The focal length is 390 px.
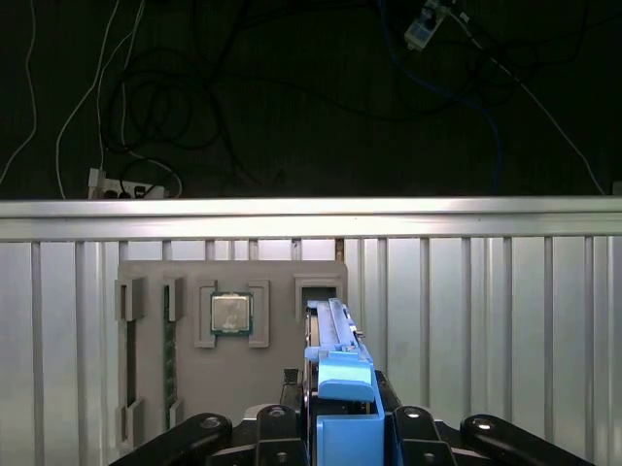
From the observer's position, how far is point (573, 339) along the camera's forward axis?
367mm

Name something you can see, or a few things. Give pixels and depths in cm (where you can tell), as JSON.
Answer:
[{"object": "grey holder tray", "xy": [276, 379]}, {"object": "processor chip", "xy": [231, 313], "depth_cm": 33.3}]

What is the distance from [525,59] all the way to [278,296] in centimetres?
127.4

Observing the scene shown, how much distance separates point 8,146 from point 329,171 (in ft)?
3.29

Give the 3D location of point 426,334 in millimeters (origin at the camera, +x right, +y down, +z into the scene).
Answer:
(109, 91, 362)

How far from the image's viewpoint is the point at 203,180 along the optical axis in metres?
1.19

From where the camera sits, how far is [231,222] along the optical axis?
354 mm

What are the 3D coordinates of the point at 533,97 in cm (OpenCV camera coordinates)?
(70.6, -44.8, 121.0)

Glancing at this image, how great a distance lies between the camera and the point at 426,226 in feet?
1.18

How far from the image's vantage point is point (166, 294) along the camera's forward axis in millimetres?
325

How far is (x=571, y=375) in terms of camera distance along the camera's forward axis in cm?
36.7

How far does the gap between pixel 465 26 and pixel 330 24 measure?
1.383ft

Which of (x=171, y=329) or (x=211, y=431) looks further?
(x=171, y=329)

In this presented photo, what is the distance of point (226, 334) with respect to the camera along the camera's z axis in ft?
1.10

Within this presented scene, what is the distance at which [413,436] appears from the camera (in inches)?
3.97

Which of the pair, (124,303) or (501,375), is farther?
(501,375)

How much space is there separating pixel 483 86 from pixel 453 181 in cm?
31.3

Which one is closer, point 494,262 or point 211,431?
point 211,431
